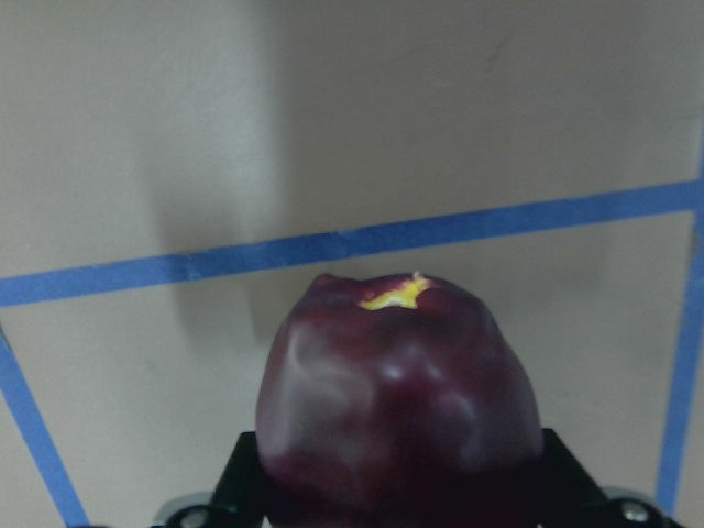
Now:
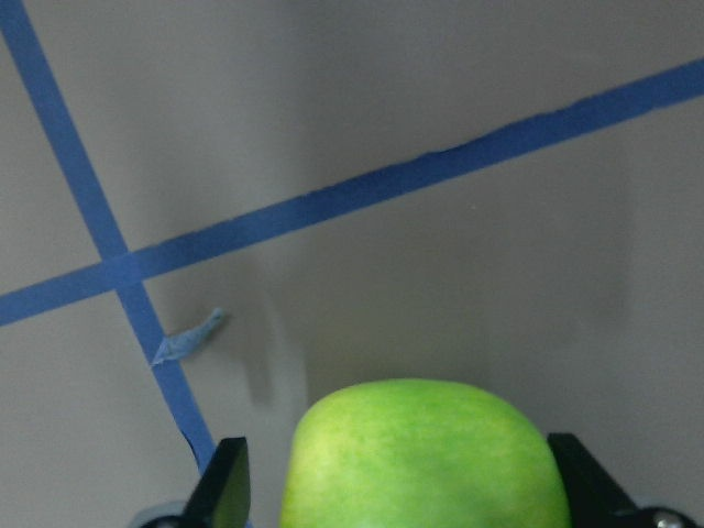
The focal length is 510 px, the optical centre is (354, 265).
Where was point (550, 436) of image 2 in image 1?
on the gripper
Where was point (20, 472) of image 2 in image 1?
out of view
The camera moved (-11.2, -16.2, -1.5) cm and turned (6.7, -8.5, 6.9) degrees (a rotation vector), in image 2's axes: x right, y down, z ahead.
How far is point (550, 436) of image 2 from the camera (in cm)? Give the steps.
Same point in image 1: it moves with the camera, so can't triangulate
Depth by eye: about 14.3 cm
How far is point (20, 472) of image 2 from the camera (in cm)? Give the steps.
Same point in image 1: out of view, so can't triangulate
Depth by eye: about 17.9 cm
